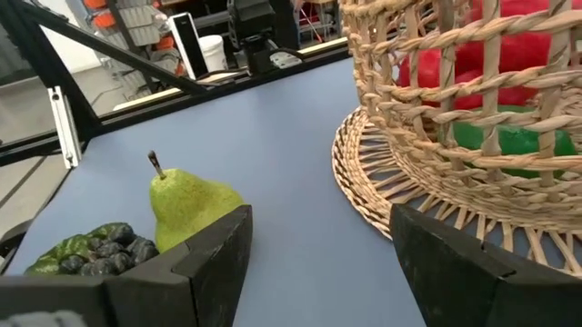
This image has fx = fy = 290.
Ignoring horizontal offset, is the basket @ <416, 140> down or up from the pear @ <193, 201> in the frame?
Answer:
Up.
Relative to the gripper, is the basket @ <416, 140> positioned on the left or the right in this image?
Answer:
Right.
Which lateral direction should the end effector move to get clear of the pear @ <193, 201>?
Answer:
Right.
